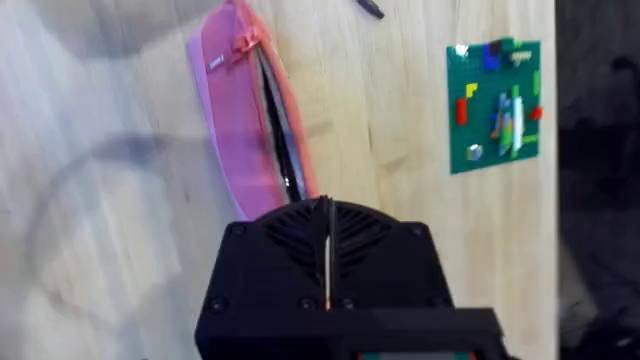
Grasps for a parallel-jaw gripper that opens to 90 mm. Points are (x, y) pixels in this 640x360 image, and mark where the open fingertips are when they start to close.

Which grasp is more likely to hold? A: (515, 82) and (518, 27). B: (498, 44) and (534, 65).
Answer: A

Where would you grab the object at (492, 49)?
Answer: [[481, 42], [523, 65]]

